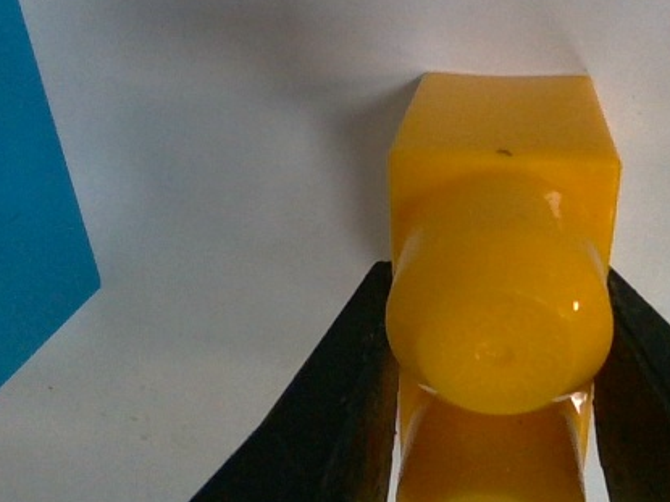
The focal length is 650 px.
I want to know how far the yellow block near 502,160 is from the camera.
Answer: Approx. 85mm.
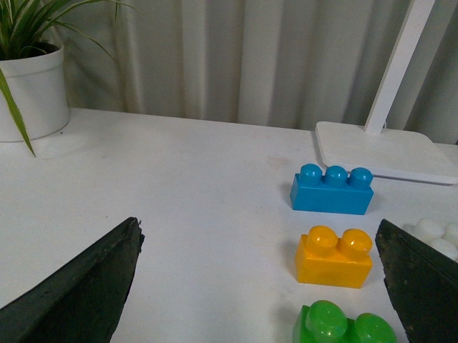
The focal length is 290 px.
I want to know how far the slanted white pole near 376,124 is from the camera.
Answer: Approx. 544mm.
